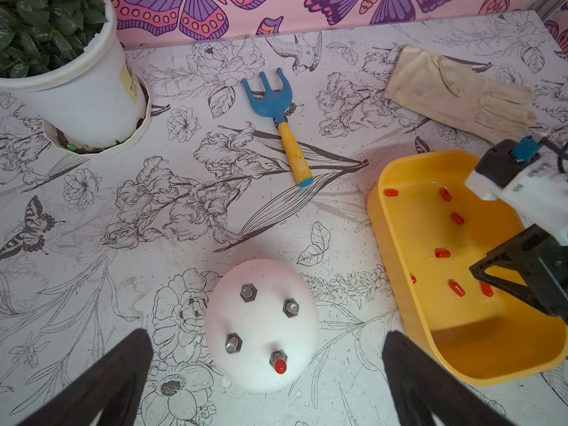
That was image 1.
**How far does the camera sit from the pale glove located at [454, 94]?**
Approximately 44.6 centimetres.

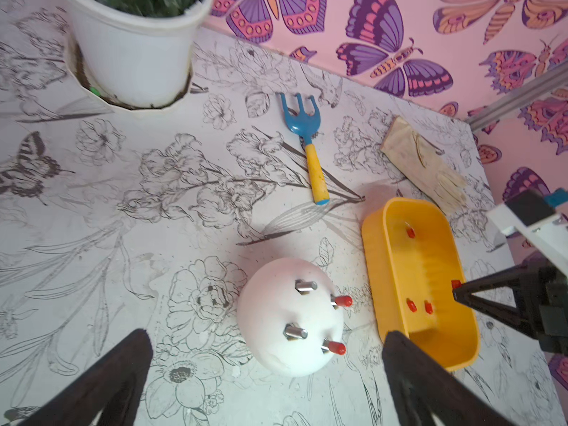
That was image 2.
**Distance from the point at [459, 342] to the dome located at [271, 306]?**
Roughly 38.3 centimetres.

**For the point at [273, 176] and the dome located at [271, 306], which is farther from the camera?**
The more distant is the point at [273, 176].

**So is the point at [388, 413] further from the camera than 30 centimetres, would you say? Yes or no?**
yes

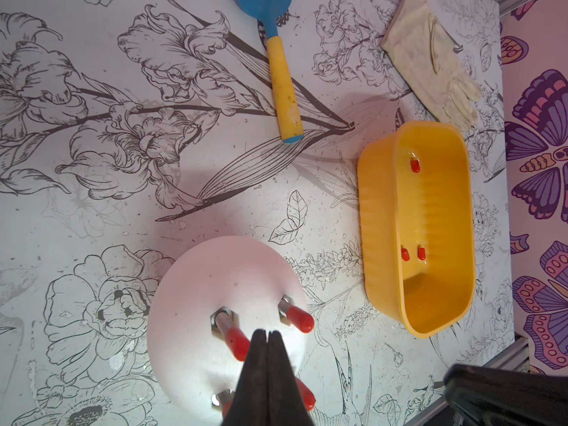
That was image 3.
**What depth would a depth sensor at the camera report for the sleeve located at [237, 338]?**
Its depth is about 11.2 centimetres.

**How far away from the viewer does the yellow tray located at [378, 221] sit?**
29.7 centimetres.

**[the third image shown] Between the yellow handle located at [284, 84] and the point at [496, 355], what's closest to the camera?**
The yellow handle located at [284, 84].

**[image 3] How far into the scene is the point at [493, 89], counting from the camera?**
Roughly 54.1 centimetres.

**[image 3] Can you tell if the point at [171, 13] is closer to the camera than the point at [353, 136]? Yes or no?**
yes

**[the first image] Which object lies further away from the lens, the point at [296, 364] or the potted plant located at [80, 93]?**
The more distant is the potted plant located at [80, 93].

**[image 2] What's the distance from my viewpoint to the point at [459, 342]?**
Somewhere near 43.2 centimetres.

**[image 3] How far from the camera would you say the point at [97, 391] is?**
19.0 centimetres.

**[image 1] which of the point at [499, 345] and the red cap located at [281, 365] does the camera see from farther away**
It's the point at [499, 345].

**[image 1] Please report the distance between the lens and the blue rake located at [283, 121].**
38.4 centimetres from the camera.

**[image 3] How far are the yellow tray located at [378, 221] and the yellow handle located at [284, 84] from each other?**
Estimated: 18.4 centimetres.

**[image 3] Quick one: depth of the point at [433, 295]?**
Roughly 38.0 centimetres.

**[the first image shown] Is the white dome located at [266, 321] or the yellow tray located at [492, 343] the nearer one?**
the white dome

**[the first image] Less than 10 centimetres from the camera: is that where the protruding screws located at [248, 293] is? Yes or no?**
no

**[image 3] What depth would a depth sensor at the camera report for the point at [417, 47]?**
40.0 centimetres.

